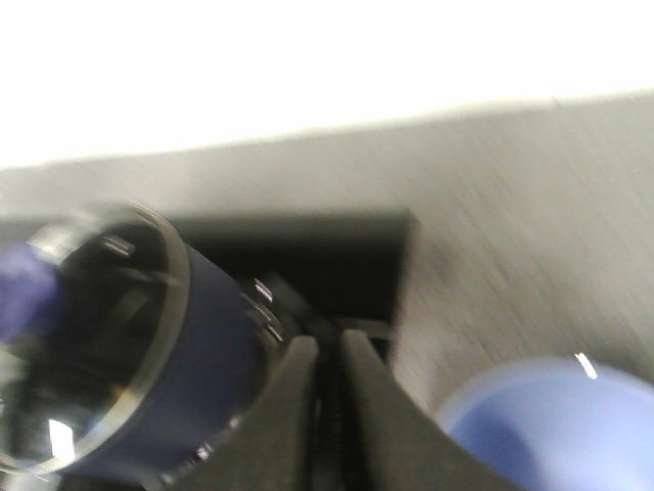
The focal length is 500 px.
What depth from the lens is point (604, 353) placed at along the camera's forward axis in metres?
0.318

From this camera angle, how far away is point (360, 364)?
0.096 m

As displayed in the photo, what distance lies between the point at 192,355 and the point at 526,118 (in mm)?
340

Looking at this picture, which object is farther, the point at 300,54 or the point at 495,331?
the point at 300,54

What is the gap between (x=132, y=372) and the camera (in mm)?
282

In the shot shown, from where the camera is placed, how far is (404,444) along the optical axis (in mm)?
71

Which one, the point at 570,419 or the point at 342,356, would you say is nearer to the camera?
the point at 342,356

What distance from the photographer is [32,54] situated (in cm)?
52.7

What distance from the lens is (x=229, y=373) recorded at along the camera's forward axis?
0.314 metres

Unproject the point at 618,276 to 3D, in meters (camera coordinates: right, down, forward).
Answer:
(0.193, 0.028, 0.339)

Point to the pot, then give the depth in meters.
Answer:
(205,349), 0.295 meters

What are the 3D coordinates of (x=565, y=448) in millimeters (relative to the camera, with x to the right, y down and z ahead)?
(131, 119, 282)

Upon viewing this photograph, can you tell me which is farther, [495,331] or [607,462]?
[495,331]

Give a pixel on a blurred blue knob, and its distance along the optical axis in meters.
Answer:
(20,292), 0.293 meters

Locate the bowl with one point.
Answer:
(552, 431)

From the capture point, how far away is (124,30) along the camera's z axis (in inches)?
18.44

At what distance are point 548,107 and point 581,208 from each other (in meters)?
0.107

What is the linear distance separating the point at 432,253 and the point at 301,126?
0.694 ft

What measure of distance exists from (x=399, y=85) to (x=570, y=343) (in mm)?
257

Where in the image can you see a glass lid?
[93, 339]

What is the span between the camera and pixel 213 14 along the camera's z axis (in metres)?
0.430
